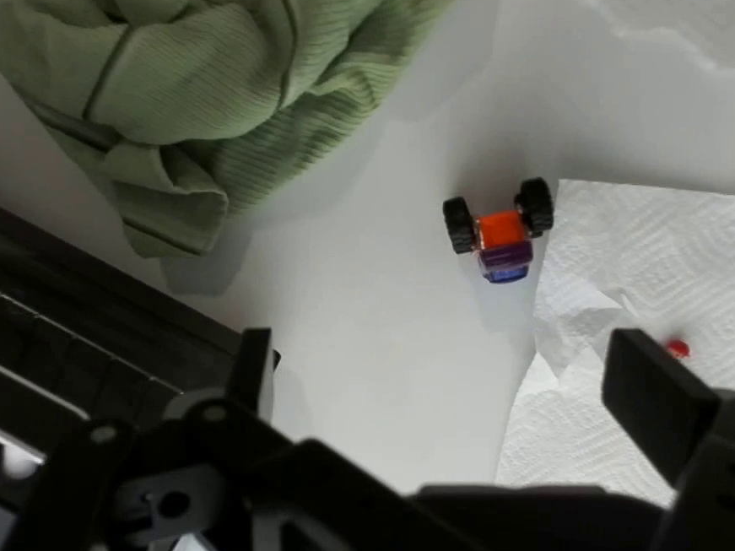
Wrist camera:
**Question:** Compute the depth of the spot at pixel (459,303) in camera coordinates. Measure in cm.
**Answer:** 40.0 centimetres

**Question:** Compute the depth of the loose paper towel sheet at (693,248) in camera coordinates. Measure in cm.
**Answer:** 37.6 centimetres

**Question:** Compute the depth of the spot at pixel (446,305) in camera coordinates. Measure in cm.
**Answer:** 40.1 centimetres

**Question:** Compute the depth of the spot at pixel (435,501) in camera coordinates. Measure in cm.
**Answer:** 9.5 centimetres

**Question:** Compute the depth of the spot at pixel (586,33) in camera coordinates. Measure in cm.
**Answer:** 35.5 centimetres

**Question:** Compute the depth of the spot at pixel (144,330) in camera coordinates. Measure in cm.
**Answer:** 35.6 centimetres

